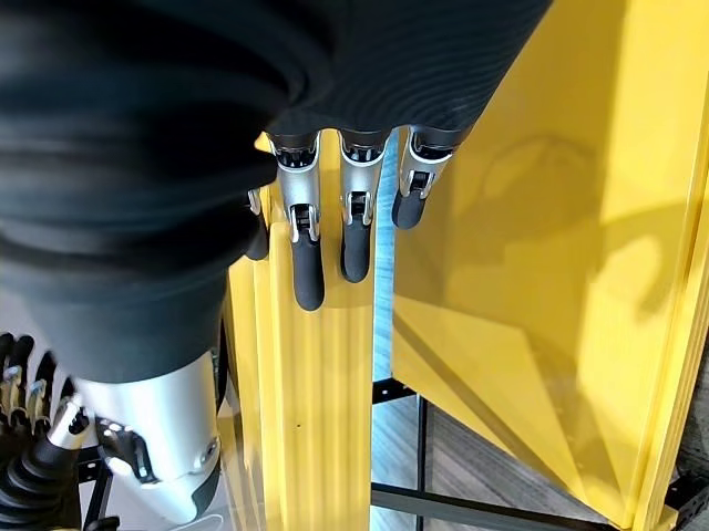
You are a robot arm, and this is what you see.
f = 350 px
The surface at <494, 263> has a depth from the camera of four hundred seventy-eight millimetres.
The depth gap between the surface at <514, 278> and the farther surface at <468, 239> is seventy millimetres.
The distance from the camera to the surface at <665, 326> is three hundred seven millimetres.
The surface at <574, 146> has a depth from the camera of three hundred sixty-seven millimetres.
